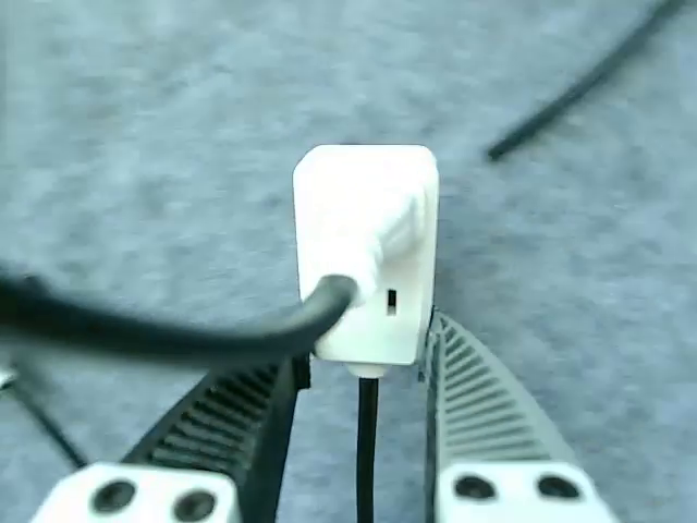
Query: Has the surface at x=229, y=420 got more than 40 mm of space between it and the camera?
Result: yes
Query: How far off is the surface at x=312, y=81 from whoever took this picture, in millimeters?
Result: Maybe 143 mm.
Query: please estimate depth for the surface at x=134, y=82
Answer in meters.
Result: It's about 0.152 m away.
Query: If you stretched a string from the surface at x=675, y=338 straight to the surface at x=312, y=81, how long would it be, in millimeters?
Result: They're about 131 mm apart.
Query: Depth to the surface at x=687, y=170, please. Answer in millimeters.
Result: Somewhere near 135 mm.
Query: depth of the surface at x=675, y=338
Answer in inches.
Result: The surface at x=675, y=338 sits about 5.8 in away.
